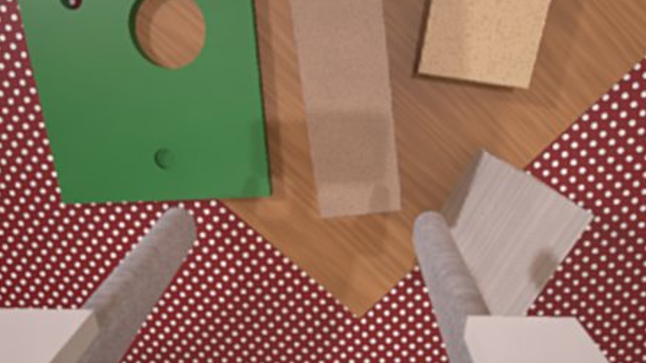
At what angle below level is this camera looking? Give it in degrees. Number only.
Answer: 74
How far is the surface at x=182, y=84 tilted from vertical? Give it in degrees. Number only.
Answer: 90
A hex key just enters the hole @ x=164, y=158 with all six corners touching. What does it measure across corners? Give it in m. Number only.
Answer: 0.015
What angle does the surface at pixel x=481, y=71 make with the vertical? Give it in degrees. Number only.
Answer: 90
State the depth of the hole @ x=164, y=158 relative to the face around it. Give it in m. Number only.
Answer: 0.004
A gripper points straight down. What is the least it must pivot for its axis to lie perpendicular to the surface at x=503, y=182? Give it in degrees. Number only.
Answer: 90
